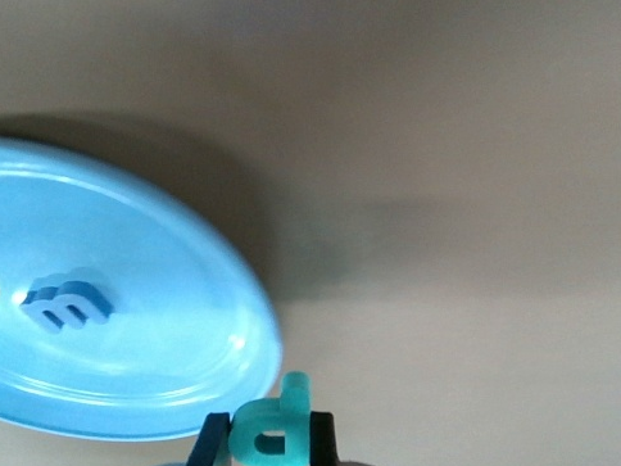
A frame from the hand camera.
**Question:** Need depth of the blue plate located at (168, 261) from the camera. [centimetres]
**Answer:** 21.1 cm.

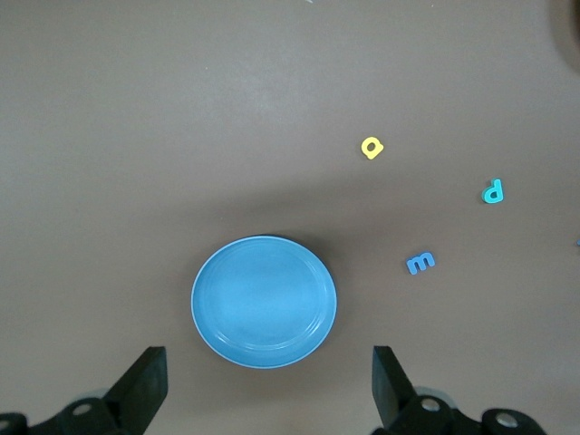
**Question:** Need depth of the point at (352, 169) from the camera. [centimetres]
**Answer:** 46.3 cm.

